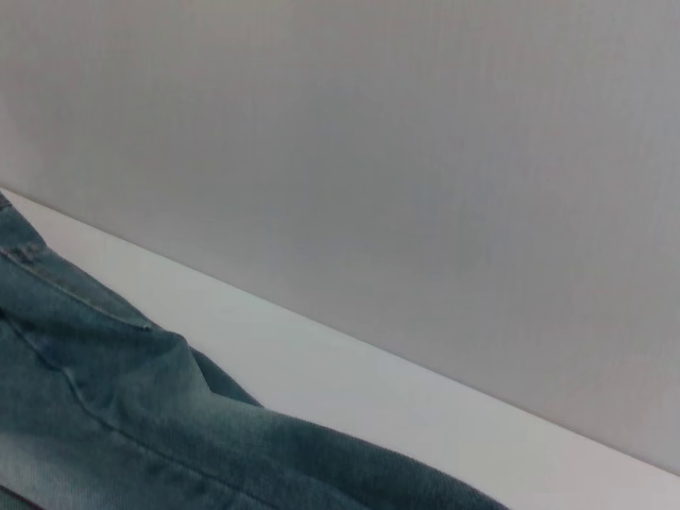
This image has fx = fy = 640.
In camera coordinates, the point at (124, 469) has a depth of 30.8 centimetres.
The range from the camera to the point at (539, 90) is 29.1 centimetres.
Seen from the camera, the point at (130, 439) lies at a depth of 32.2 centimetres.
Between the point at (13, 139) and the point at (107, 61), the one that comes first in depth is the point at (107, 61).
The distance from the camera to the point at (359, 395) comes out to 37.2 centimetres.
